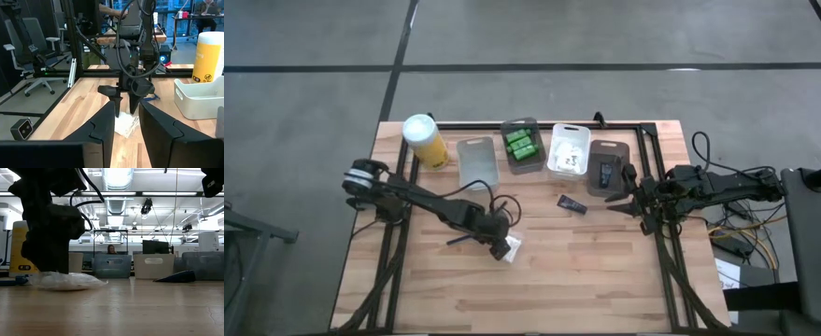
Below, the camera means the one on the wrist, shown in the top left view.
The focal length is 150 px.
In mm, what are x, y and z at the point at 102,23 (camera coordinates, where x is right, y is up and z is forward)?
(-122, 751, 1903)

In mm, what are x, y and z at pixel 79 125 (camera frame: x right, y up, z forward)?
(-103, -130, 489)

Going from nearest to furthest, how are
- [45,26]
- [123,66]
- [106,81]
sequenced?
[123,66] → [106,81] → [45,26]

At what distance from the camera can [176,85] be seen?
1.687 feet

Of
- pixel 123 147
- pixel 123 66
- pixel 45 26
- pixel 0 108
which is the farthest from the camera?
pixel 45 26

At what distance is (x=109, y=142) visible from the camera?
0.075m

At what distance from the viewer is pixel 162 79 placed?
2.406 ft

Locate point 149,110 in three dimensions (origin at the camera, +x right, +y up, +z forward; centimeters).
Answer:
(2.1, -1.5, 8.7)

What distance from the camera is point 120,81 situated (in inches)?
17.45

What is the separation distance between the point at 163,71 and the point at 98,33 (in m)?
1.376

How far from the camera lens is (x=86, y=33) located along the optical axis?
1932 millimetres

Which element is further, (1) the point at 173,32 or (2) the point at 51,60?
(1) the point at 173,32

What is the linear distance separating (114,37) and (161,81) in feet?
3.981

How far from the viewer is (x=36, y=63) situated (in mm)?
817

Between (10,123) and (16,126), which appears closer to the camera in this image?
(16,126)

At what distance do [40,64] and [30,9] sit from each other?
2356 mm

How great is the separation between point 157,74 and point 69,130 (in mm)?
490

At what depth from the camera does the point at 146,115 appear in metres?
0.089

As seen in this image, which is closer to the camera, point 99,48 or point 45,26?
point 99,48

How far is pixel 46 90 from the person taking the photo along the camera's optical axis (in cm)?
247.2

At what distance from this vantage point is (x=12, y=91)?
8.041ft

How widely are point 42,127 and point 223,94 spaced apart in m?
0.628

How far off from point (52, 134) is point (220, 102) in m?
0.493
